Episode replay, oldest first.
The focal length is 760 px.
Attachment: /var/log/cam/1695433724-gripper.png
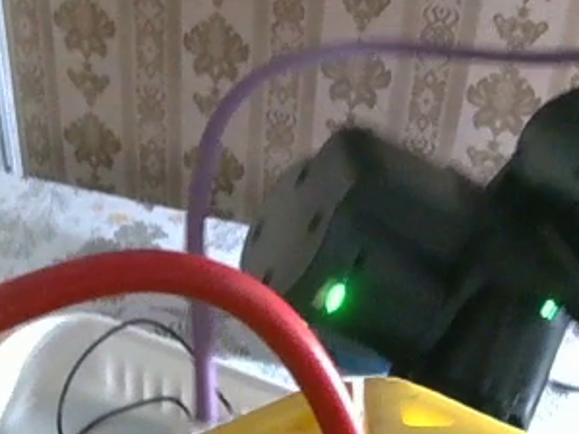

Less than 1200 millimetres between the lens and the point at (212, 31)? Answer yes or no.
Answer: Yes.
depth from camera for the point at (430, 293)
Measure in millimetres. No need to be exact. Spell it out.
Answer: Two hundred fifty-one millimetres.
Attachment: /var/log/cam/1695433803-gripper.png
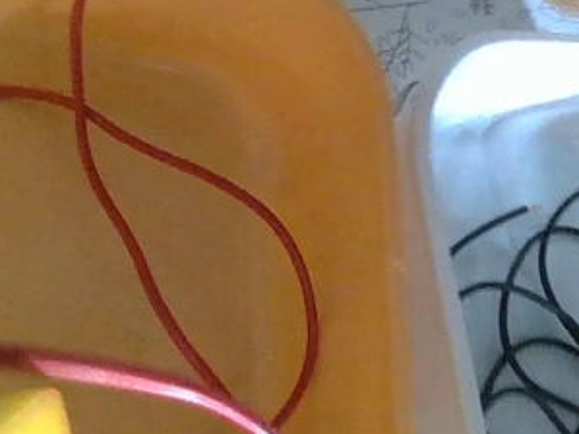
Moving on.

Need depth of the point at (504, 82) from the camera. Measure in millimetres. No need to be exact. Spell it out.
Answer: Two hundred seventy-five millimetres.
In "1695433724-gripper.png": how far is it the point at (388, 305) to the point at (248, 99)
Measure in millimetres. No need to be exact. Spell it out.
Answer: Five hundred thirty-three millimetres.
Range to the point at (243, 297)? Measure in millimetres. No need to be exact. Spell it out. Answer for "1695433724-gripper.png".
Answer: Sixty-four millimetres.
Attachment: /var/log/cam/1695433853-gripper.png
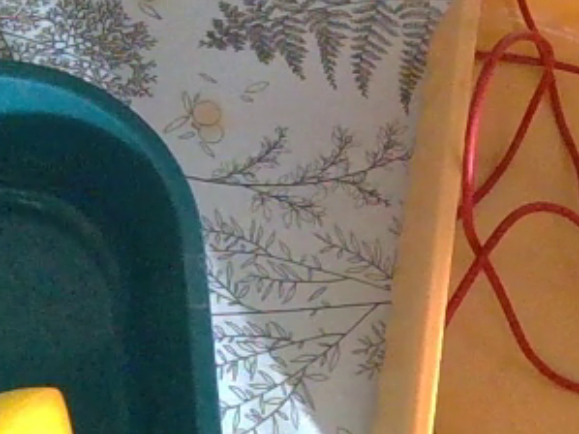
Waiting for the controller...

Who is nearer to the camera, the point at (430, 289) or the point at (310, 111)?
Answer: The point at (430, 289).
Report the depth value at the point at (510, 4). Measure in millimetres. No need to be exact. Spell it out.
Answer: Two hundred ninety-seven millimetres.
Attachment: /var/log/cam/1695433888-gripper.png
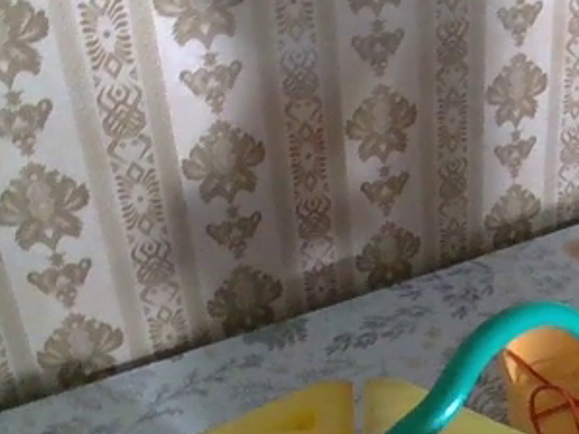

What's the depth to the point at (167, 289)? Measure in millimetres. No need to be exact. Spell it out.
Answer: Six hundred forty-nine millimetres.
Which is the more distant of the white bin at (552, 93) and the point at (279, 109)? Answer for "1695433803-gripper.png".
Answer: The white bin at (552, 93).
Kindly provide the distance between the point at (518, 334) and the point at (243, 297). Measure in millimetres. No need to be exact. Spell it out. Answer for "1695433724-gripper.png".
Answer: Two hundred seventeen millimetres.
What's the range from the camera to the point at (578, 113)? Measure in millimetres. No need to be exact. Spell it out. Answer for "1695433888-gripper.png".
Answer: Seven hundred twenty-two millimetres.
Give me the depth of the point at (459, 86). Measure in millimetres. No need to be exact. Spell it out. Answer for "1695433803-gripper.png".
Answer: Two hundred thirty-eight millimetres.
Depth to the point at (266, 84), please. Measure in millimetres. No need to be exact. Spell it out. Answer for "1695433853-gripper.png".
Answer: Two hundred seventy-eight millimetres.
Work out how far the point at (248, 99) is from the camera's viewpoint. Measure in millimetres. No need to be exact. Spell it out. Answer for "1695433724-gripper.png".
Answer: Seven hundred fifty-six millimetres.
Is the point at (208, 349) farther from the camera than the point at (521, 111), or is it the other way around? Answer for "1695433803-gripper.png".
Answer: The point at (521, 111).
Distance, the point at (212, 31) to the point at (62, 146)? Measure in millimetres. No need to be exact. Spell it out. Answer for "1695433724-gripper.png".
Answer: Two hundred forty-two millimetres.
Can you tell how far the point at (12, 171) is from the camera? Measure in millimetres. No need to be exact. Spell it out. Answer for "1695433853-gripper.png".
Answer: Two hundred twenty-five millimetres.
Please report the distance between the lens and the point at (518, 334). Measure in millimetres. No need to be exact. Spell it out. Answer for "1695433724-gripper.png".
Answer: Two hundred sixty-one millimetres.
